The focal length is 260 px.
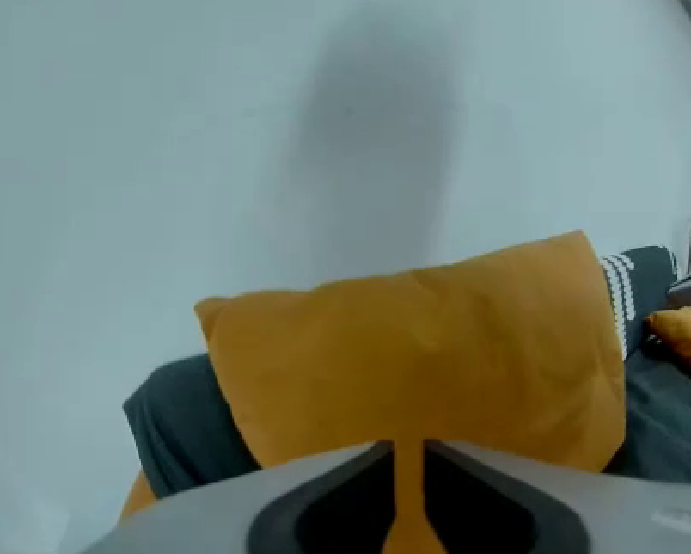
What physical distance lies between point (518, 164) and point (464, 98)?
14.9 cm

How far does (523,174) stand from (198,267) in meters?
0.536

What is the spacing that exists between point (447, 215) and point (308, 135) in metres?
0.228

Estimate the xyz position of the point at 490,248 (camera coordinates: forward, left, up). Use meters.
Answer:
(0.402, -0.245, 0.055)

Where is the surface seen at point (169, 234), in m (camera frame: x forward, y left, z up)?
(0.312, 0.221, 0.057)

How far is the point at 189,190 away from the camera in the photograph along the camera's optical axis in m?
0.310

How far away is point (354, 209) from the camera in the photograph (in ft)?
1.156

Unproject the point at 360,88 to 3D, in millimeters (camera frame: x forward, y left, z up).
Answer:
(328, -9, 259)

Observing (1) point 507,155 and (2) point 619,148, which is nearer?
(1) point 507,155

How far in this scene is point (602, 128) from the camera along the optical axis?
0.421 meters

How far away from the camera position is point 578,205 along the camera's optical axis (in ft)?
1.428

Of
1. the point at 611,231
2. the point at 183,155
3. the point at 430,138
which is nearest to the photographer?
the point at 183,155

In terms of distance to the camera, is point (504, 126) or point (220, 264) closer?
point (220, 264)

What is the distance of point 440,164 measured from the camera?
36.6 centimetres

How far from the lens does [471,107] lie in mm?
359

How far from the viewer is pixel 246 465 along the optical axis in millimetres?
262

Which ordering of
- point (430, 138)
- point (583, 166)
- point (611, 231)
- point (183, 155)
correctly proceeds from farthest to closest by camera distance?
1. point (611, 231)
2. point (583, 166)
3. point (430, 138)
4. point (183, 155)

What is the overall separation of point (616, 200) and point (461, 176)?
1.781 feet

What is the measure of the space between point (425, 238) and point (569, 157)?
1.334 ft

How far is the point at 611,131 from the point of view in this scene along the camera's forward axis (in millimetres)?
430

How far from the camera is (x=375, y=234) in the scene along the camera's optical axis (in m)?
0.363

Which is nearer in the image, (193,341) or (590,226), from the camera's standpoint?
(193,341)

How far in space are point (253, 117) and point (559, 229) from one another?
1.895ft
